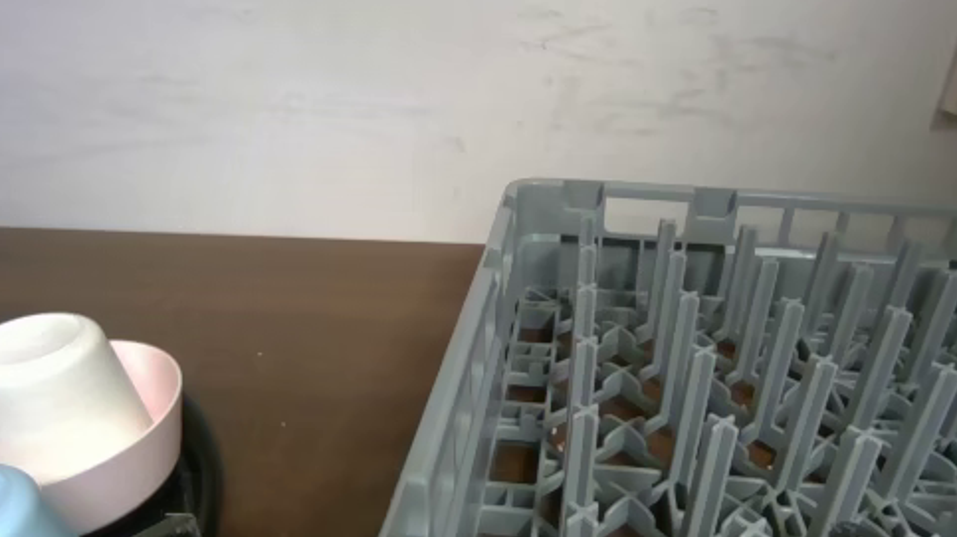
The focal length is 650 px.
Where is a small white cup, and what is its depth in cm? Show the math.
Position in the image: (56, 415)
Edges: (8, 322), (82, 471)
Apparent size = √((82 - 8)² + (471 - 322)²) = 166 px
Real size ≈ 7.7 cm
Distance from the camera = focal length × real size / apparent size = 650 × 7.7 / 166 = 30.2 cm
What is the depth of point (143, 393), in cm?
33.7
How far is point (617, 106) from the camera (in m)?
0.556
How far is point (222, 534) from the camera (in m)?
0.312
